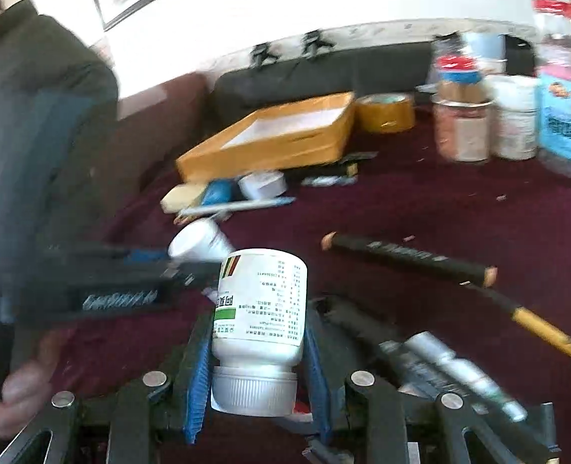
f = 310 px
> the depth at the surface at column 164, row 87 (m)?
1.444
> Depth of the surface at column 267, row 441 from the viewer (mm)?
141
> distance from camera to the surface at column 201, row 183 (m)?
0.419
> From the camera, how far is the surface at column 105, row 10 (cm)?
153.5
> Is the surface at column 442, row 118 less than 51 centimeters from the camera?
yes
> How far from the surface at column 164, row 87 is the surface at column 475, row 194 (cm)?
161.8
